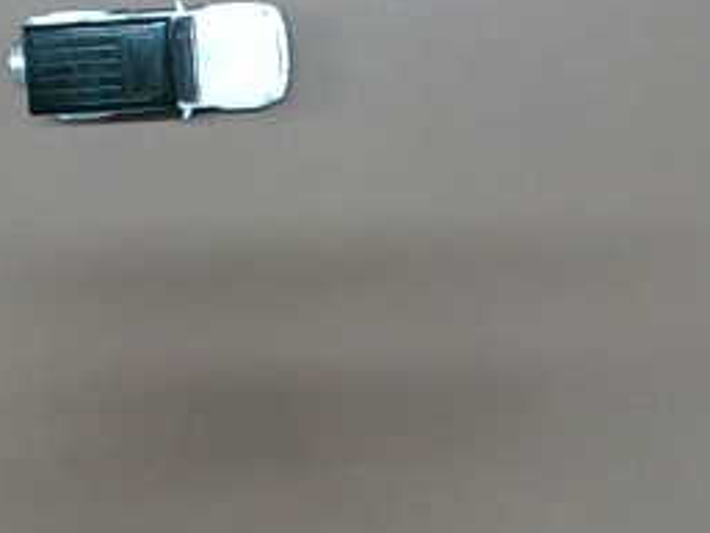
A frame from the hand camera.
Q1. What depth would a depth sensor at the camera report for pixel (x=139, y=446)?
a. 29.1 cm
b. 58.0 cm
c. 230.4 cm
d. 115.6 cm
A1. b.

Q2. What depth would a depth sensor at the camera report for pixel (x=67, y=169)?
a. 142.4 cm
b. 88.1 cm
c. 33.7 cm
d. 54.5 cm
A2. d.

Q3. What depth would a depth sensor at the camera report for the white jeep toy at (x=156, y=62)?
a. 75.6 cm
b. 49.3 cm
c. 116.1 cm
A3. b.

Q4. What depth would a depth sensor at the camera report for pixel (x=106, y=280)?
a. 103.0 cm
b. 55.9 cm
A4. b.

Q5. What depth would a depth sensor at the camera report for pixel (x=625, y=523)?
a. 5.9 cm
b. 12.8 cm
c. 59.8 cm
d. 27.6 cm
A5. c.

Q6. What depth would a depth sensor at the camera report for pixel (x=368, y=390)?
a. 57.7 cm
b. 34.5 cm
c. 96.5 cm
d. 20.6 cm
A6. a.

